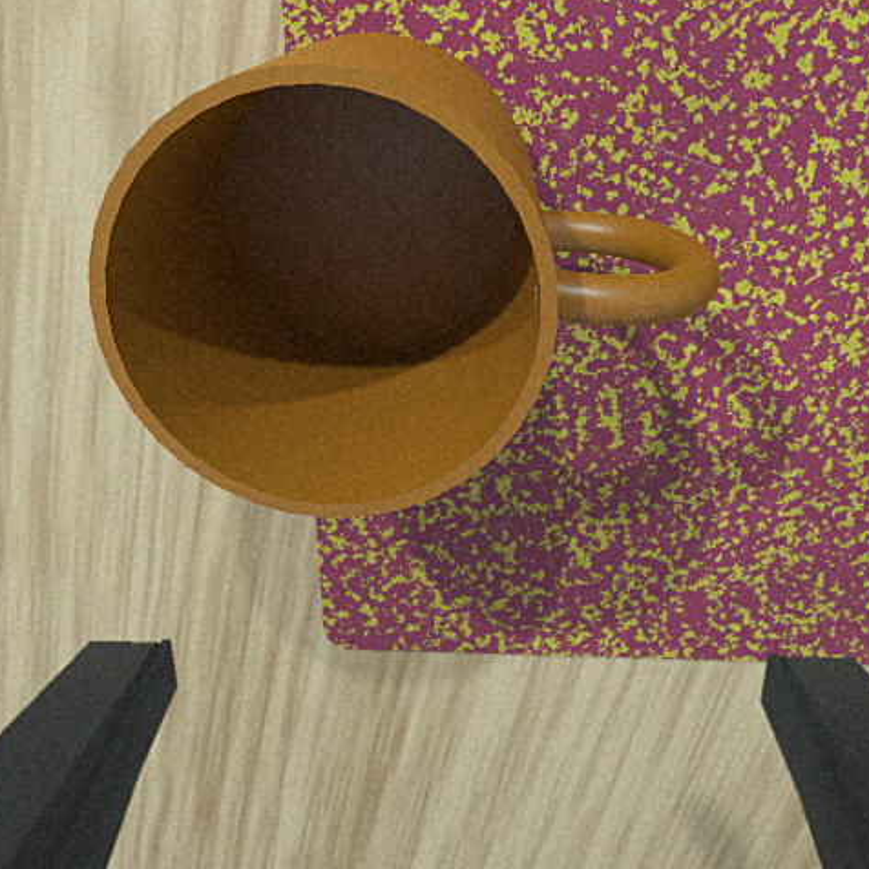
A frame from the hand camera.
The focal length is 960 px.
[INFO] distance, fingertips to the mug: 6.9 inches
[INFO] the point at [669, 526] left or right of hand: Right
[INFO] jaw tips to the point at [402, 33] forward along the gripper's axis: 6.9 inches
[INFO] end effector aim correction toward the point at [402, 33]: 0.7 inches left; 2.1 inches up
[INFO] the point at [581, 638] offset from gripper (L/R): 1.5 inches right
